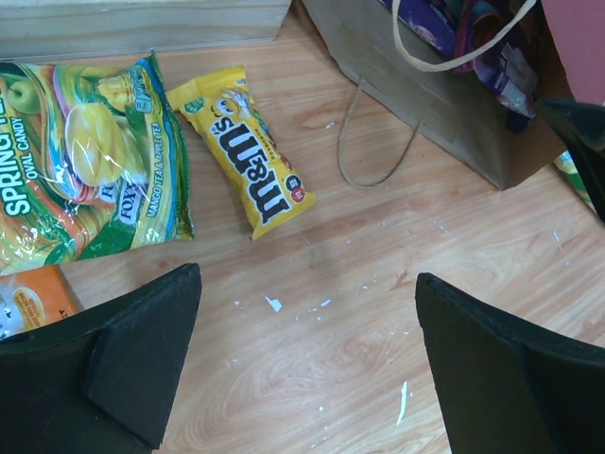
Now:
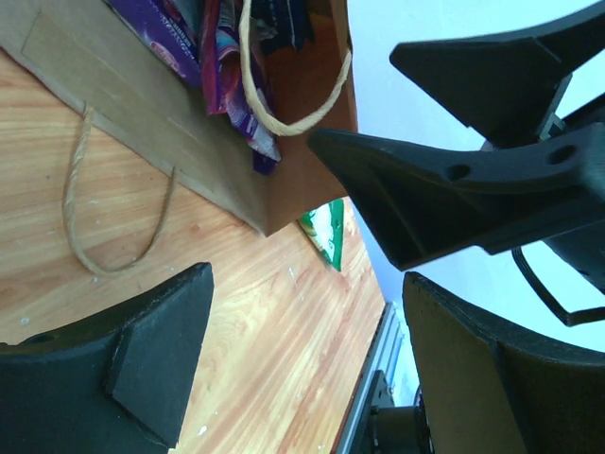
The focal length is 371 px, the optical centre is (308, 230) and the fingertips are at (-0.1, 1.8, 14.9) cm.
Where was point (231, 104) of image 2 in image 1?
[479, 62]
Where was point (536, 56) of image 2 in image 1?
out of view
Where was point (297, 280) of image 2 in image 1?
[562, 244]
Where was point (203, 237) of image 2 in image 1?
[462, 200]
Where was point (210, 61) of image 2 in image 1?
[463, 29]
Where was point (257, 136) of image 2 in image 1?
[507, 92]
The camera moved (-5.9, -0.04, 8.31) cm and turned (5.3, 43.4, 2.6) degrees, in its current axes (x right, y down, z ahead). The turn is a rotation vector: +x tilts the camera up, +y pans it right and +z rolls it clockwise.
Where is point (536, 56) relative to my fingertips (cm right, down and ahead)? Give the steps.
In image 1: out of view, so can't triangulate
Depth ≈ 17.8 cm
Right of the camera ≈ 11.1 cm
Down from the camera ≈ -8.5 cm
From the fingertips = (right, down, depth) - fingertips = (11.1, -8.5, 17.8) - (-0.1, 1.8, 14.9) = (11.2, -10.3, 2.9) cm
Is that point where the fingertips would close? no
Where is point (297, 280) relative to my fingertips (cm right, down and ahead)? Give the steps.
In image 1: (562, 244)
Lens distortion: too large to triangulate
Depth ≈ 41.1 cm
Right of the camera = (x - centre x) * depth / focal length = (297 - 308) * 41.1 / 371 = -1.2 cm
Down from the camera = (y - centre y) * depth / focal length = (280 - 230) * 41.1 / 371 = 5.5 cm
From the fingertips = (right, down, depth) - fingertips = (-1.2, 5.5, 41.1) - (-0.1, 1.8, 14.9) = (-1.1, 3.7, 26.2) cm
Is that point where the fingertips would close? no
